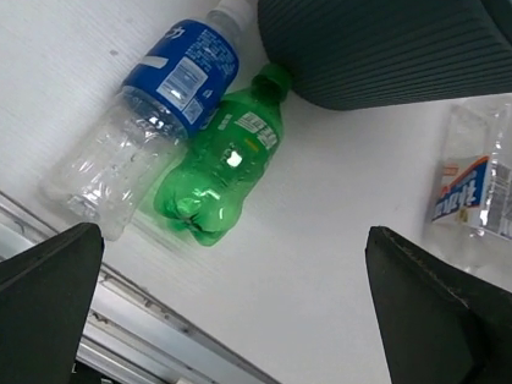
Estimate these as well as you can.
<question>Estimate how much forward motion is left before the fingertips draw even with the white cap.</question>
<answer>10.2in in the pointing direction.</answer>
<question>Camera view: the green bottle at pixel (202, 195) left or right of the gripper?</question>
<answer>Left, no doubt.</answer>
<question>How much more forward travel do the fingers need to be level with the green bottle?</question>
<answer>Something like 4.9in.</answer>
